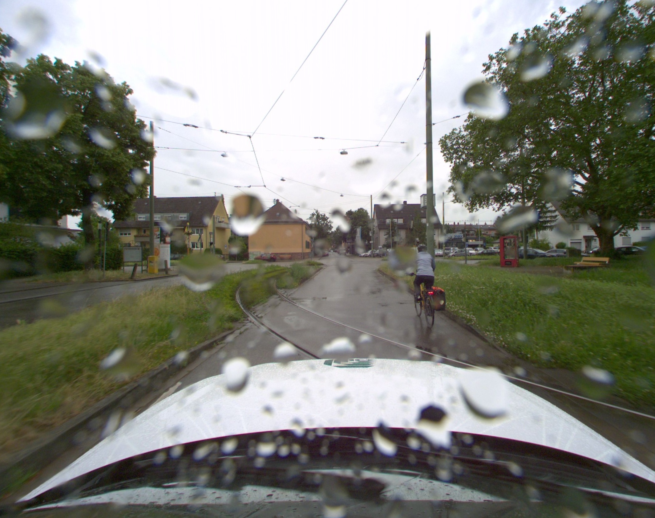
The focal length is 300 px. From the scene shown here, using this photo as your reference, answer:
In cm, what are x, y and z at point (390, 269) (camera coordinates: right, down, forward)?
(377, 62, 1744)

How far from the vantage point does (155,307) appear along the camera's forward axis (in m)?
5.65

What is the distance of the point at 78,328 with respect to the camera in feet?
14.4

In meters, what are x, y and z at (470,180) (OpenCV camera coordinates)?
(9.50, -5.13, 19.09)

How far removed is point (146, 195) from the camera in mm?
19970

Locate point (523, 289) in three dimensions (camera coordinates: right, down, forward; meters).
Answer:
(4.44, 0.67, 6.53)

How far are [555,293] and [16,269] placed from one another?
2657 centimetres

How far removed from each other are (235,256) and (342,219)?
33410 mm

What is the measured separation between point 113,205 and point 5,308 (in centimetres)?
1311

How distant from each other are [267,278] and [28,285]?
11079 millimetres

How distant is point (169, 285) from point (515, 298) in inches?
390

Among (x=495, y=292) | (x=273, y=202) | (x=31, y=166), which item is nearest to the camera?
(x=495, y=292)

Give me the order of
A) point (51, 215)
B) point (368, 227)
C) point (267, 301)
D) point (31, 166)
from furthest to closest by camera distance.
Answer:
point (368, 227)
point (51, 215)
point (31, 166)
point (267, 301)

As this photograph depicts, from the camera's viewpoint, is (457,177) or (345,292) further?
(457,177)

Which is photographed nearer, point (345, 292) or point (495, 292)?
point (495, 292)

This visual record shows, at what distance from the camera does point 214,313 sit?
653cm

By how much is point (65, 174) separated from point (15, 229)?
10.8 metres

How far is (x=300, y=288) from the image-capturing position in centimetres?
1238

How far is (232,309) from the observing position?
23.9 feet

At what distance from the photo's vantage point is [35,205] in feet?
54.0

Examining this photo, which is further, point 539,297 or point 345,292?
point 345,292

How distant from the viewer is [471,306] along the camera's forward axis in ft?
20.8

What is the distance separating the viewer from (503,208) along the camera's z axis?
1019 inches
